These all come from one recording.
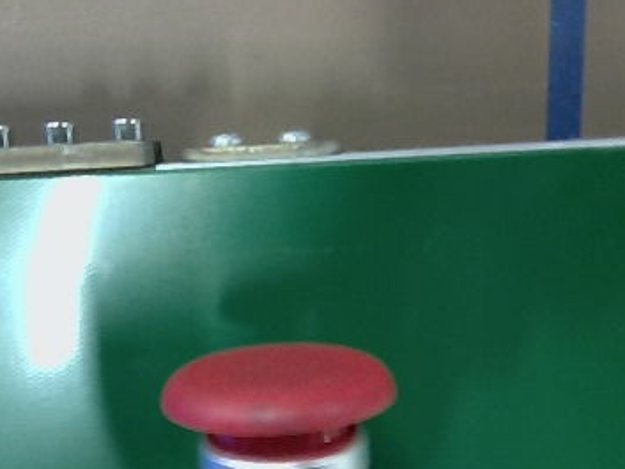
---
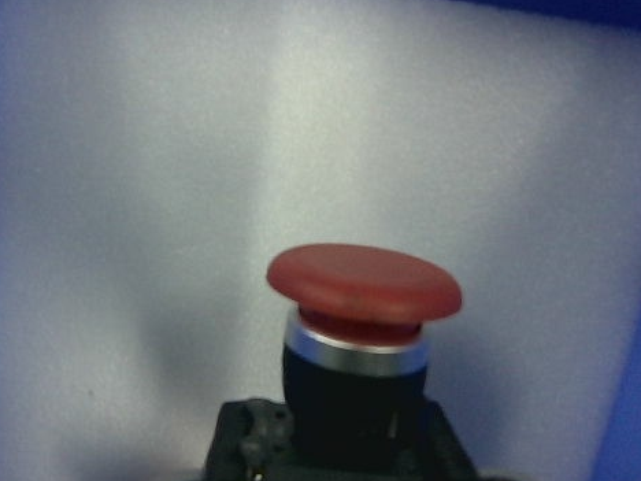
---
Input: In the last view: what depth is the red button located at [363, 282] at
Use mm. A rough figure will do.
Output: 138 mm
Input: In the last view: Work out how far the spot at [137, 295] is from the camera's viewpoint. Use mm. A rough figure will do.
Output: 172 mm
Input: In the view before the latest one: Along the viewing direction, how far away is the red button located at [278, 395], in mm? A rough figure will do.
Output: 133 mm
